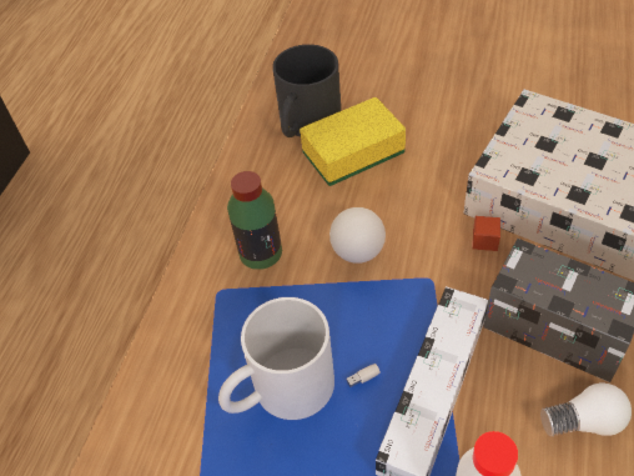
Give me the range from the camera to the bottle seen at (253, 221). Report lengths in cm. Leave out the unit.
73.5
What's the camera depth reading for the ball seen at (357, 235), in cm? Leave out the unit.
74.8
What's the camera depth reading for the mug seen at (283, 347), in cm? Leave out the unit.
72.3
the depth at the surface at (79, 275), in cm? Leave out the unit.
177.6
When you look at this picture and think about how far things are from the camera, which would you say is nearer, the surface at (522, 440) or the surface at (488, 120)?
surface at (522, 440)
What is the Euclidean distance between the ball seen at (357, 235) and the bottle seen at (253, 221), in cm? Leave out the unit.
10.7
What distance separates the surface at (86, 111) from the camera, in cm? Leave out the unit.
215.5
